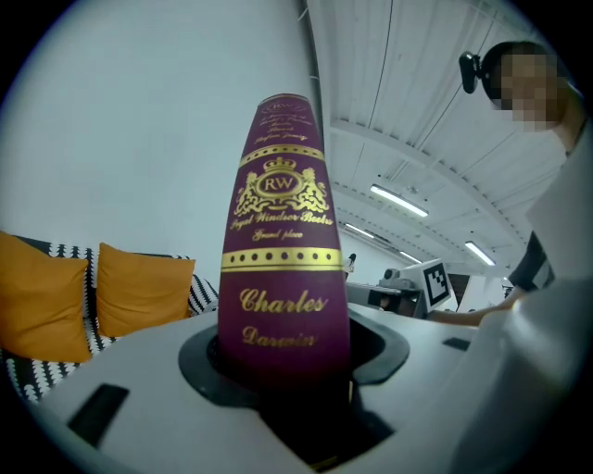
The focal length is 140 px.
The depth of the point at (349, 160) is 2370 mm.
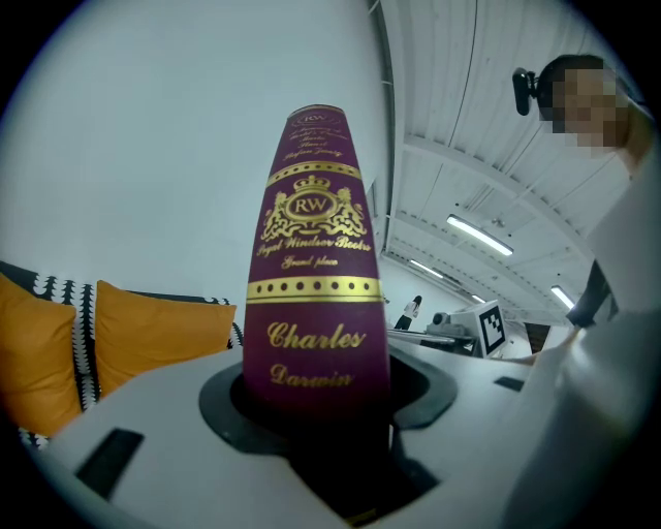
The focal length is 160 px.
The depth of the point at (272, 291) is 66 mm.
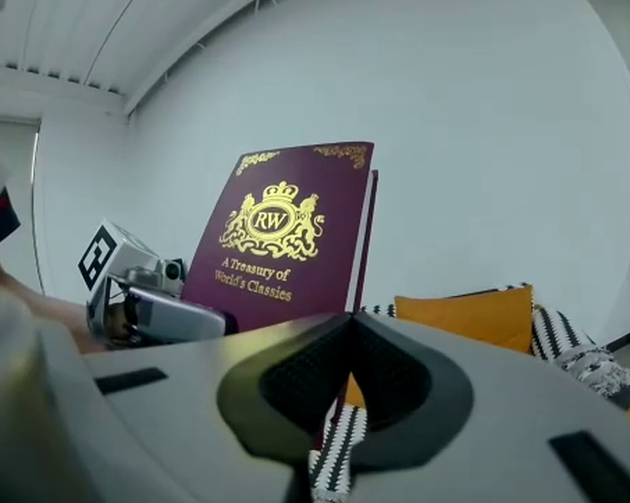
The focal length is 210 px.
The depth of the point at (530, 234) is 584 mm.
